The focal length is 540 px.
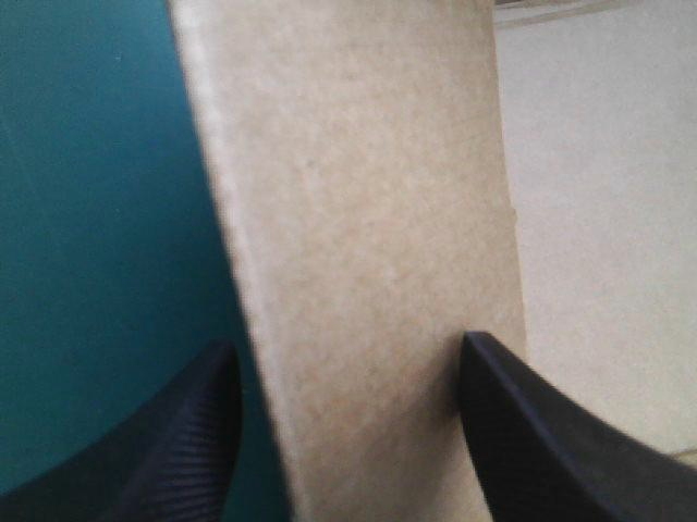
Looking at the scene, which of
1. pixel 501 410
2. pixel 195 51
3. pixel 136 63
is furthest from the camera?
pixel 136 63

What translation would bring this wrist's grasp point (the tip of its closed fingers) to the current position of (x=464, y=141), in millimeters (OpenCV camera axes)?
(29, -55, 20)

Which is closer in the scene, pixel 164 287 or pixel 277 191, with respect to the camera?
pixel 277 191

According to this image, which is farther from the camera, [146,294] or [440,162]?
[146,294]

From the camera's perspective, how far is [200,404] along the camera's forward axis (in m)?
0.091

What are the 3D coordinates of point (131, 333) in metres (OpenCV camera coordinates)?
(-0.077, 0.036, 0.196)

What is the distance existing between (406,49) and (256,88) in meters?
0.049

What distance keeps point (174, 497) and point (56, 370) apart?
14.5cm

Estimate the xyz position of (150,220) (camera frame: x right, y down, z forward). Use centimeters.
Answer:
(-6.6, -0.5, 18.5)

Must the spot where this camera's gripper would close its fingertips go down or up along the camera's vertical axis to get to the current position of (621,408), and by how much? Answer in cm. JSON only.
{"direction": "down", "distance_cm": 3.7}

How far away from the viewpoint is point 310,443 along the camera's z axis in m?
0.079

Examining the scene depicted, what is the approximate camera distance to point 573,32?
0.575 feet

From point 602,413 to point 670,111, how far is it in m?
0.117

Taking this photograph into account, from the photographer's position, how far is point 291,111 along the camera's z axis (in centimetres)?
7.6

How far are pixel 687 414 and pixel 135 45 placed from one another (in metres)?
0.247

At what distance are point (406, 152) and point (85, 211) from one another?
4.91 inches

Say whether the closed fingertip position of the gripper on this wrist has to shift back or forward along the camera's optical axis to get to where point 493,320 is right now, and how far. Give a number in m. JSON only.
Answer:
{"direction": "forward", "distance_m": 0.039}

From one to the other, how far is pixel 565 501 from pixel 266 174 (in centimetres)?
5.6

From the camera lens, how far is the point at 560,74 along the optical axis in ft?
0.585

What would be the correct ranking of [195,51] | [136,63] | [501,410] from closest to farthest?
[195,51] < [501,410] < [136,63]

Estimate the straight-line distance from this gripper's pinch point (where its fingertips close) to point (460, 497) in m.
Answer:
0.042

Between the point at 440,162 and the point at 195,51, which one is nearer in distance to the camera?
the point at 195,51

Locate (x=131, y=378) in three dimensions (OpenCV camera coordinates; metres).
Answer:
(-0.079, 0.054, 0.201)

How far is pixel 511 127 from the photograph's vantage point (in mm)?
182

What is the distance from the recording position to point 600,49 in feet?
0.581

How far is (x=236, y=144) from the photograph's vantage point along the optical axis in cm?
6.7

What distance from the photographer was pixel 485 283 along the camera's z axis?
152 mm
